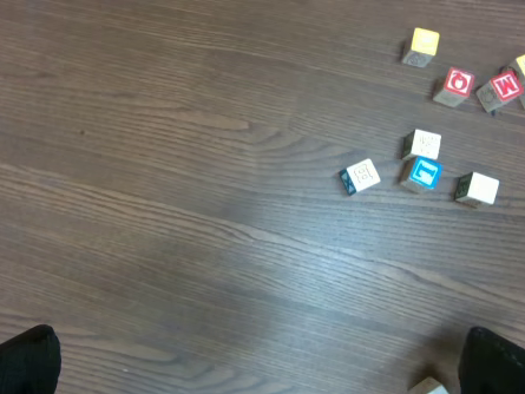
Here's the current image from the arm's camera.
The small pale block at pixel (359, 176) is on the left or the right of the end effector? Confirmed: right.
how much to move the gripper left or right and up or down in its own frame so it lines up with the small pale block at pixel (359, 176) You'd move 0.117 m right and 0.079 m down.
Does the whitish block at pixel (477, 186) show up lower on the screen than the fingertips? No.
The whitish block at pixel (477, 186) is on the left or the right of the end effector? Confirmed: right.
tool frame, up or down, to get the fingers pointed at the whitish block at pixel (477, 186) It's down.
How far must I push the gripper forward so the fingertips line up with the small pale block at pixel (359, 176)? Approximately 0.332 m.
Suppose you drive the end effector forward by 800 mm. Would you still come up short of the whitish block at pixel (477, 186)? no
